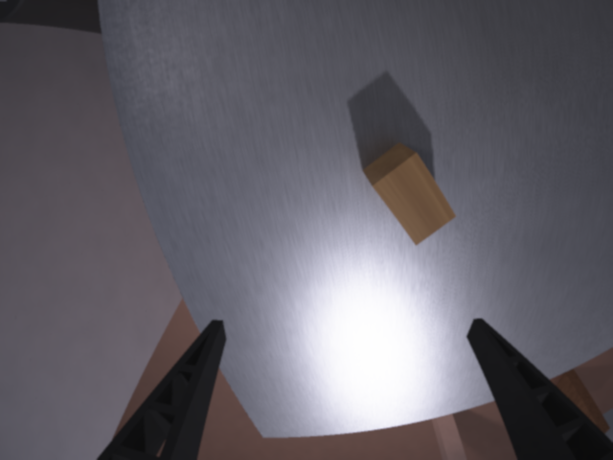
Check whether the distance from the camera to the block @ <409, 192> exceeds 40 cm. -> No
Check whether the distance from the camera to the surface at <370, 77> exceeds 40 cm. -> No
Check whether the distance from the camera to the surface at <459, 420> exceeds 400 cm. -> No
